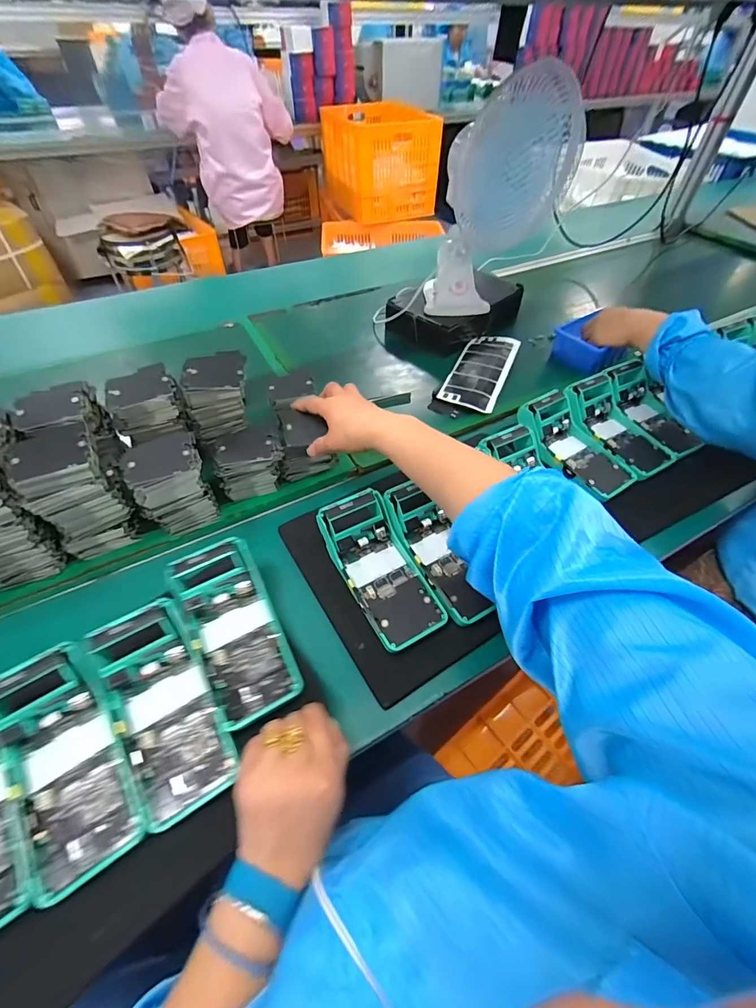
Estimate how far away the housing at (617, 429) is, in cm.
58.5
